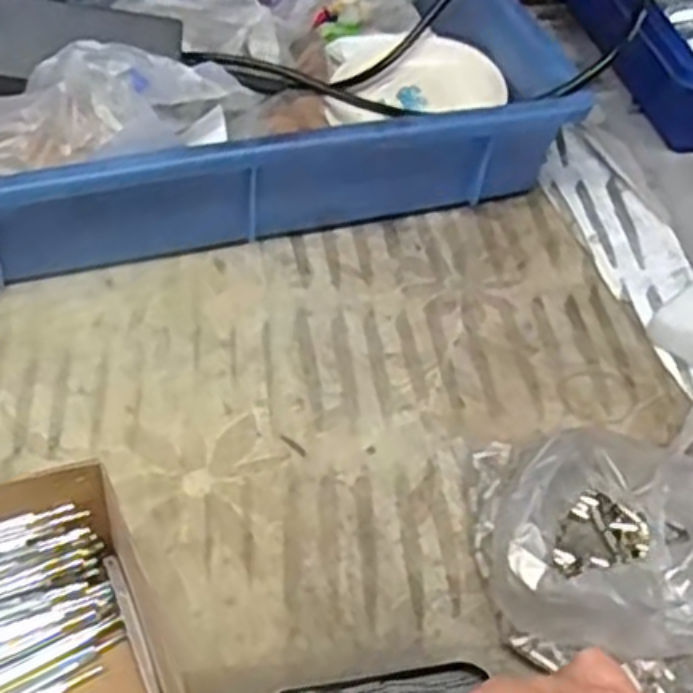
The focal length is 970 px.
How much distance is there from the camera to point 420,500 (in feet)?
1.57

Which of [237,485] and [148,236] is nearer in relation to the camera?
[237,485]

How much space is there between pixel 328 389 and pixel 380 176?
14.4 cm

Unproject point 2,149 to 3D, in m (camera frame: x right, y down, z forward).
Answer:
(-0.198, -0.113, 0.556)

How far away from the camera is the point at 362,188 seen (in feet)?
1.95

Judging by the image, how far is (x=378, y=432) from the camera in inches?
19.87

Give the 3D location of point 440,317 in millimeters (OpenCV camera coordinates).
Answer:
(54, -16, 571)

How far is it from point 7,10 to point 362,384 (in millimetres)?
302

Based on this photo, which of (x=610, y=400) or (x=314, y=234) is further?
(x=314, y=234)

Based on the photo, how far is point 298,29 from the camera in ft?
2.16

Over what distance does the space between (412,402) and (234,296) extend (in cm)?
12.4

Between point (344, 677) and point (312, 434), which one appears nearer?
point (344, 677)

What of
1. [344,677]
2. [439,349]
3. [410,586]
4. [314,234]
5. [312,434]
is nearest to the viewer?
[344,677]

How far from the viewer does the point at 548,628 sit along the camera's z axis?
1.328ft

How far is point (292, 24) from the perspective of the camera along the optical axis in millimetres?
656

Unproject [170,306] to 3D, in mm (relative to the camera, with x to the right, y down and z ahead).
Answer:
(-101, -23, 556)

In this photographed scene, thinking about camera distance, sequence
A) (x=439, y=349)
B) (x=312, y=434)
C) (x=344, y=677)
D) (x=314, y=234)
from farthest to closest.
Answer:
(x=314, y=234) → (x=439, y=349) → (x=312, y=434) → (x=344, y=677)

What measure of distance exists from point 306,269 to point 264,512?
0.18m

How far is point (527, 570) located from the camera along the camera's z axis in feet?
1.30

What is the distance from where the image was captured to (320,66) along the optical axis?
0.69 m

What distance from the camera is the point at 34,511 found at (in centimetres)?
39.0

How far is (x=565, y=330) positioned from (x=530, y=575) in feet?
0.69

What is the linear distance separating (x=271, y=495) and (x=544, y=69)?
1.098 ft
